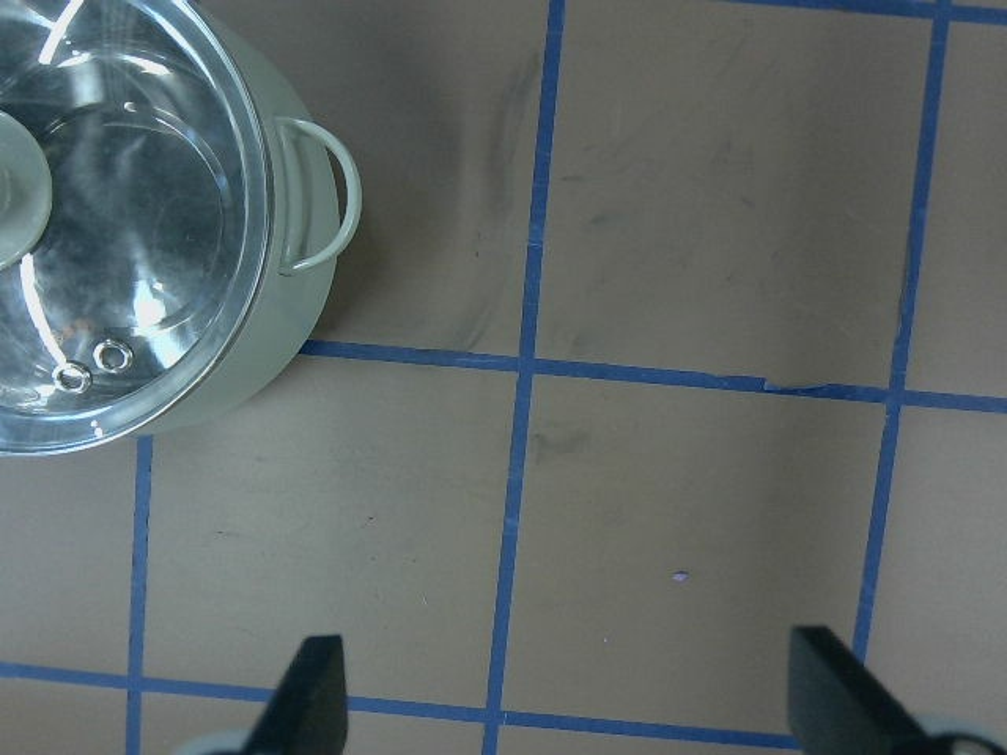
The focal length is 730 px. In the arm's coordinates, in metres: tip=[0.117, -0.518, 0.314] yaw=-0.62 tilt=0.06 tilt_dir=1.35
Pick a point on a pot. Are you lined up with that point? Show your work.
Pot: at (269, 348)
Going straight down, the gripper lands at: (539, 450)
Gap right in the image ~ -0.142 m
Gap up in the image ~ 0.068 m
Image right, in the arm's axes = (cos(yaw), sin(yaw)) = (cos(-0.62), sin(-0.62)) = (0.814, -0.581)
Image up, in the arm's axes = (-sin(yaw), cos(yaw)) = (0.581, 0.814)
Move = gap right * image right + gap up * image up = -0.142 * (0.814, -0.581) + 0.068 * (0.581, 0.814) = (-0.076, 0.138) m
New position = tip + move = (0.117, -0.518) + (-0.076, 0.138) = (0.041, -0.380) m
Distance to move = sqrt((-0.076)**2 + 0.138**2) = 0.158 m
Lined up (within 0.02 m)? 0.158 >= 0.02, so no
